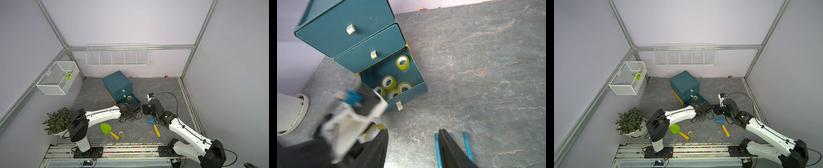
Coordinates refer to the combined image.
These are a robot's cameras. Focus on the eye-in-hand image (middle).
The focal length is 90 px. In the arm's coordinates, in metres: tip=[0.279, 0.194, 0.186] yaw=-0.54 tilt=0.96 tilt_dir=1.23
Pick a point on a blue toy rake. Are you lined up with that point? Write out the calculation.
Blue toy rake: pixel (466, 145)
Spot straight below the gripper: (431, 134)
Error right in the image ≈ 0.074 m
Error up in the image ≈ -0.020 m
Image right, in the arm's axes = (cos(yaw), sin(yaw)) = (cos(-0.54), sin(-0.54)) = (0.858, -0.514)
Image up, in the arm's axes = (-sin(yaw), cos(yaw)) = (0.514, 0.858)
Move = error right × image right + error up × image up = 0.074 × (0.858, -0.514) + (-0.020) × (0.514, 0.858) = (0.053, -0.055) m
New position = tip + move = (0.279, 0.194) + (0.053, -0.055) = (0.332, 0.139) m
Length of the move = √(0.053² + (-0.055)²) = 0.076 m
Lined up (within 0.02 m)? 0.076 ≥ 0.02, so no
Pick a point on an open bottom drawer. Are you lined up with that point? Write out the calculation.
Open bottom drawer: pixel (420, 88)
Spot straight below the gripper: (431, 134)
Error right in the image ≈ -0.015 m
Error up in the image ≈ 0.102 m
Image right, in the arm's axes = (cos(yaw), sin(yaw)) = (cos(-0.54), sin(-0.54)) = (0.858, -0.514)
Image up, in the arm's axes = (-sin(yaw), cos(yaw)) = (0.514, 0.858)
Move = error right × image right + error up × image up = -0.015 × (0.858, -0.514) + 0.102 × (0.514, 0.858) = (0.040, 0.095) m
New position = tip + move = (0.279, 0.194) + (0.040, 0.095) = (0.319, 0.289) m
Length of the move = √(0.040² + 0.095²) = 0.103 m
Lined up (within 0.02 m)? 0.103 ≥ 0.02, so no
